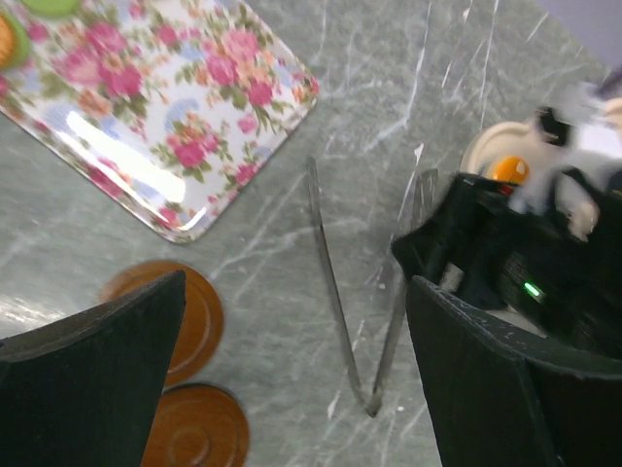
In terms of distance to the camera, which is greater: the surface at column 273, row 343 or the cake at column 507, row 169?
Farther: the cake at column 507, row 169

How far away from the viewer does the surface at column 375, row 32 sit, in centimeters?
It's about 42.4cm away.

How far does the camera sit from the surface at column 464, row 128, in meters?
It's 0.470m away.

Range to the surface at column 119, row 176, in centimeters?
Around 32.4cm.

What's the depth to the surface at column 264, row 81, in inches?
It's roughly 14.7in from the lens.

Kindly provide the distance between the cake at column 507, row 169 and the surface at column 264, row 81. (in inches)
I get 11.6in.

